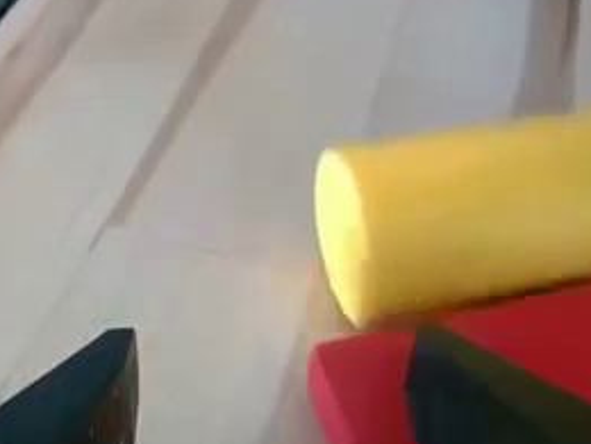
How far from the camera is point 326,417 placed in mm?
118

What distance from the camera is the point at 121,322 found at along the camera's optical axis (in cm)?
13.0

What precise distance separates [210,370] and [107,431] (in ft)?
0.136

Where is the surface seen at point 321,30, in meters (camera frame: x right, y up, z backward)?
(0.006, 0.047, -0.184)

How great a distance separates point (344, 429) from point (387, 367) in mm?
12

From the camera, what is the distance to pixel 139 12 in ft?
0.612

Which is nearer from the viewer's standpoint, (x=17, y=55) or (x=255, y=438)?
(x=255, y=438)

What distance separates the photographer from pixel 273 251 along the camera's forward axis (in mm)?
142

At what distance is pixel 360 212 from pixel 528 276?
3.0cm

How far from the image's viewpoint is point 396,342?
11.9cm

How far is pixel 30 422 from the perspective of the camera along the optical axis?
70 millimetres

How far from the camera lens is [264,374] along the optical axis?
4.97 inches

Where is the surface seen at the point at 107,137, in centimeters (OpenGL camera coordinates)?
(-4.2, 1.9, -15.9)

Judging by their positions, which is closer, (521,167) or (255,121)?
(521,167)

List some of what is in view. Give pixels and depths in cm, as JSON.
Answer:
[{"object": "yellow cylinder", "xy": [517, 212], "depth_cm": 11.9}]

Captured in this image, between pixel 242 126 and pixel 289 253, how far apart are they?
36mm

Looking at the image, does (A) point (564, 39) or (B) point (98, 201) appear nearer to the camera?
(B) point (98, 201)

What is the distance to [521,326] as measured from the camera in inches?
4.63
